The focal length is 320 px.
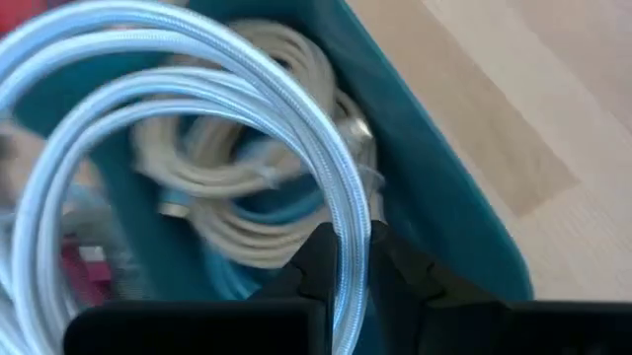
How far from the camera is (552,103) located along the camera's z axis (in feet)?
0.759

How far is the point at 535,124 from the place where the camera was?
0.761ft

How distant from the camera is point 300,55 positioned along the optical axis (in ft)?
0.683

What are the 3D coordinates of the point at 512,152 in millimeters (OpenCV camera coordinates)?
(143, -20, 233)

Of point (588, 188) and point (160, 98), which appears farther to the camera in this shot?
point (588, 188)

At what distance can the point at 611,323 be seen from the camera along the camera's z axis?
0.114 feet

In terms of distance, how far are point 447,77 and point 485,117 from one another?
1.65 inches

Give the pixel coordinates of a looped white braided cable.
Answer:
(197,80)

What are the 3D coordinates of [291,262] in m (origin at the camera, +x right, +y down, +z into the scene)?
(-0.006, 0.019, 0.074)

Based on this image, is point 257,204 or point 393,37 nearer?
point 257,204

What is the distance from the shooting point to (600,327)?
0.035 m

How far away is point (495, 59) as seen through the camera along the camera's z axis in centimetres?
24.2

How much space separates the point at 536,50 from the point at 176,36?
0.256m

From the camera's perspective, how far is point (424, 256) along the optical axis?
77mm

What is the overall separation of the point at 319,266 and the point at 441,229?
0.337 feet

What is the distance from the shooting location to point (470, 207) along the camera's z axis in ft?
0.421

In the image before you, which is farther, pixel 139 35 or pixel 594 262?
pixel 594 262

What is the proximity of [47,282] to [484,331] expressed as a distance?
14.0 centimetres
